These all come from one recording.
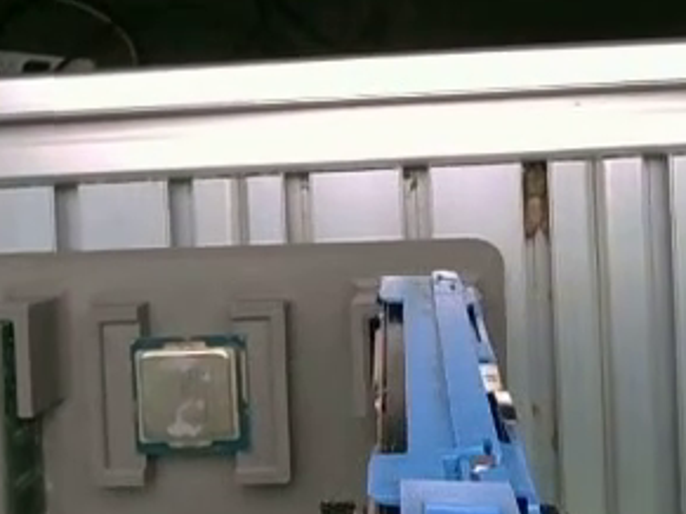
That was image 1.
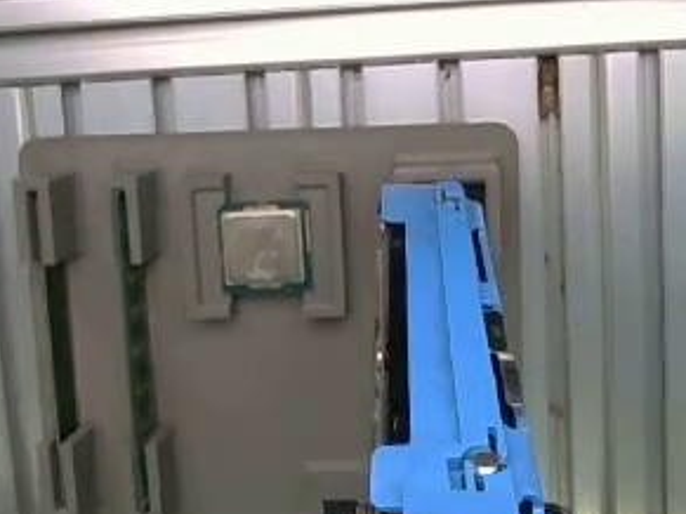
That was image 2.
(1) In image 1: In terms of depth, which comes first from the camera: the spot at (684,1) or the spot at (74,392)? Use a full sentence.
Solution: Of the two, the spot at (684,1) and the spot at (74,392), the one nearest the camera is the spot at (74,392).
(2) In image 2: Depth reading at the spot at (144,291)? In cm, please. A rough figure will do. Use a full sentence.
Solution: Looking through the camera, the spot at (144,291) is about 40 cm away.
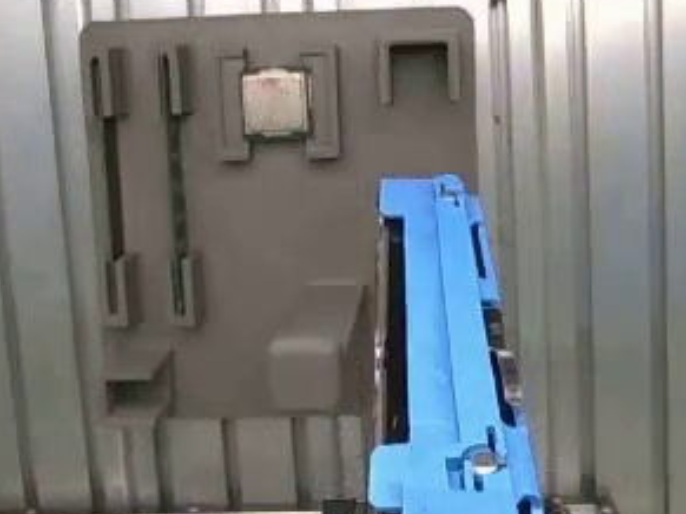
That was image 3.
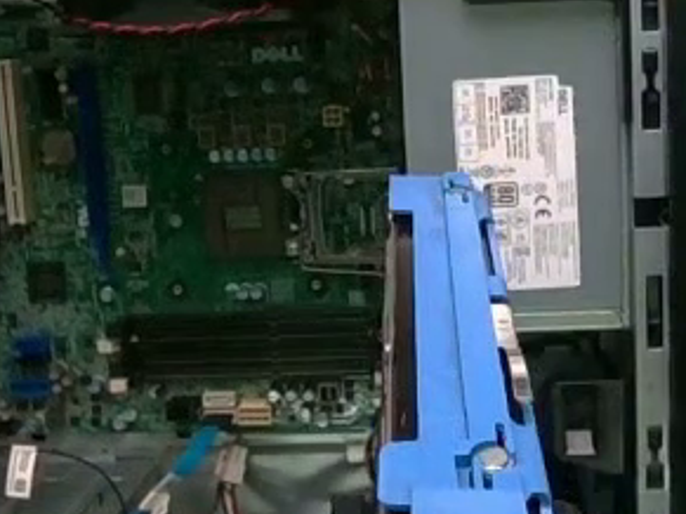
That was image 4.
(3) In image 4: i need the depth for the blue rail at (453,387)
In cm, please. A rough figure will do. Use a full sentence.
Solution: The camera sees the blue rail at (453,387) at a depth of 16 cm.
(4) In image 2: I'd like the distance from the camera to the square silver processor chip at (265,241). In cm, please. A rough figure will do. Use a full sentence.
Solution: The photo places the square silver processor chip at (265,241) at a depth of 38 cm.
